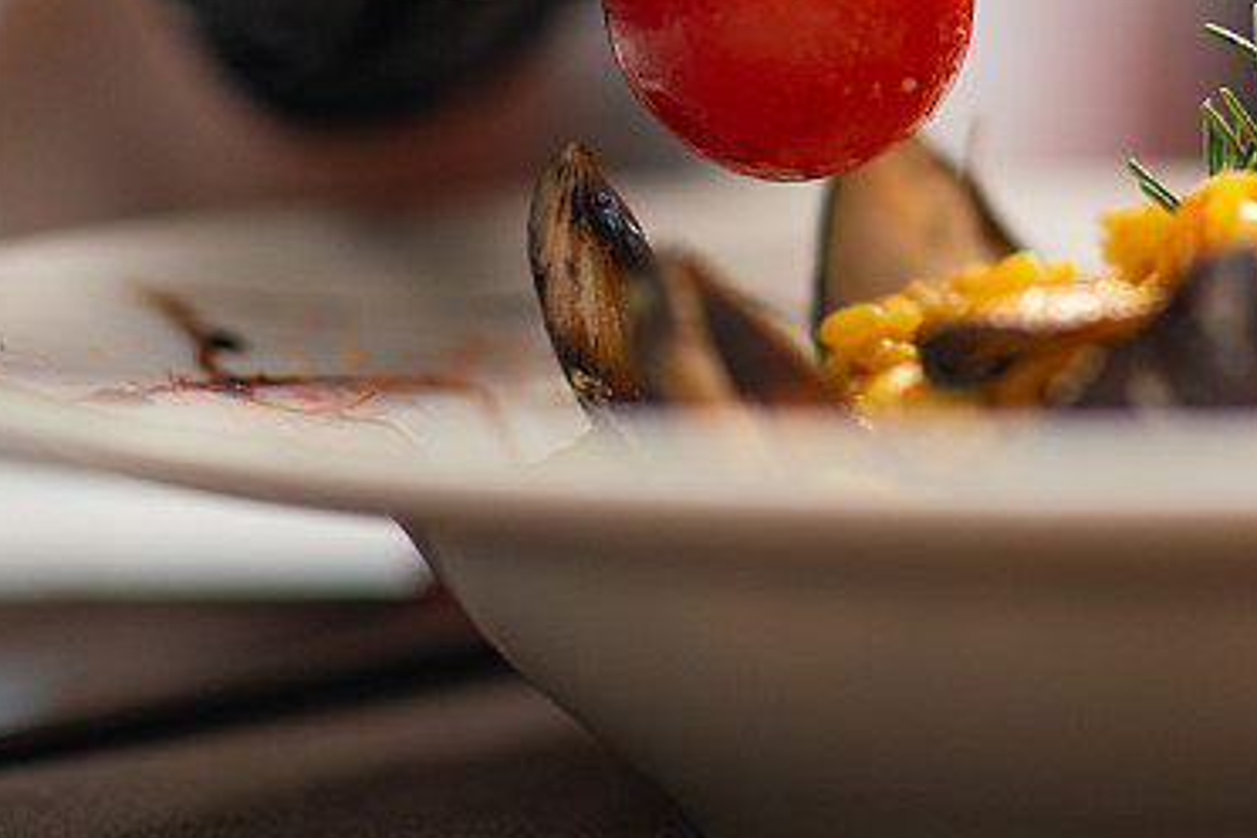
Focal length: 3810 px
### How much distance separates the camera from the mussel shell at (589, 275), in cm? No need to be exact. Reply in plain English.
Relative to the camera, the mussel shell at (589, 275) sits at a depth of 44 cm.

